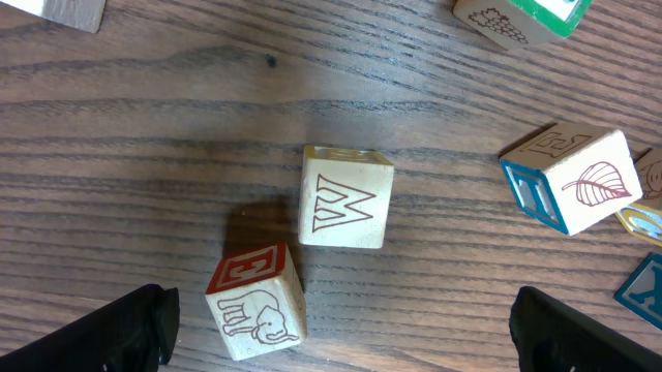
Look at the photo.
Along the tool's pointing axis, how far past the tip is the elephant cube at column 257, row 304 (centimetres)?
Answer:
1.9 centimetres along the approach axis.
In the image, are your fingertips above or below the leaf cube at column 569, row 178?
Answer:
In the image, the fingertips are below the leaf cube at column 569, row 178.
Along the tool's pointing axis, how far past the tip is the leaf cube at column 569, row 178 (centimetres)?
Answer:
3.7 centimetres along the approach axis.
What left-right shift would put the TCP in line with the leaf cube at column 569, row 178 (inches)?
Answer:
That's 3.3 inches right.
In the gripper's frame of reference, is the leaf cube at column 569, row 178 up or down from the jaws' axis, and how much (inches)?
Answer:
Go 0.9 inches up.
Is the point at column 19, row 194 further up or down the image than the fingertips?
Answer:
The point at column 19, row 194 is further up in the image.
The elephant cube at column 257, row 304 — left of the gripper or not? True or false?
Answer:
True
